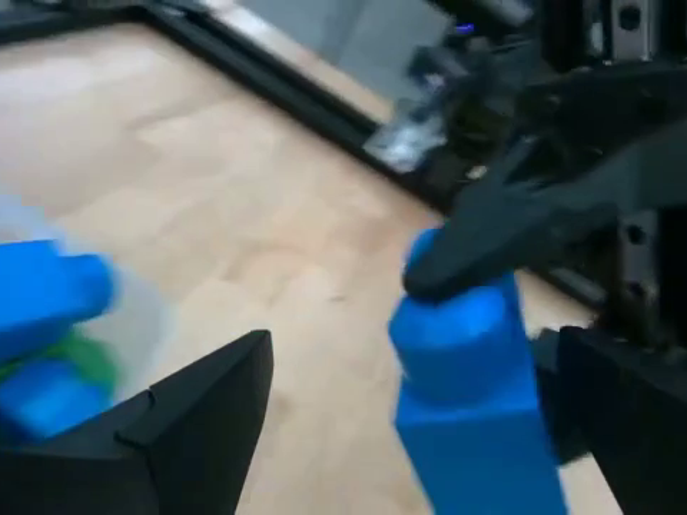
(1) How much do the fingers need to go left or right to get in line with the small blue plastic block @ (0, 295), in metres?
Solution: 0.130 metres left.
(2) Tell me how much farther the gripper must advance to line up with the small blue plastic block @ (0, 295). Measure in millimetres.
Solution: 40 millimetres.
